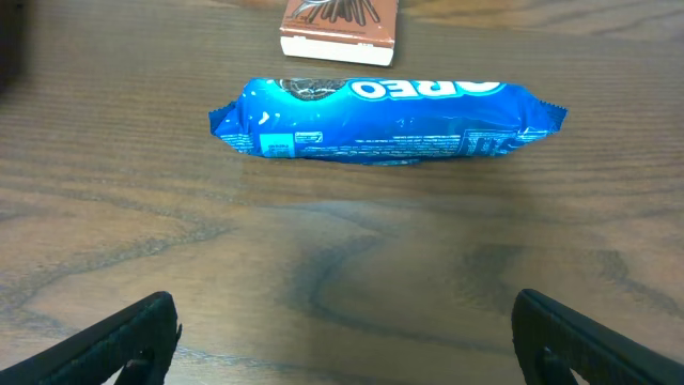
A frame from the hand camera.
**How much jaw opening does the blue biscuit pack require in cm? A rough figure will do.**
5

**Depth estimate for the blue biscuit pack, please. [cm] A rough figure will do.**
17

**From the image, estimate how long the blue biscuit pack really is. [cm] A rough figure will do.**
18

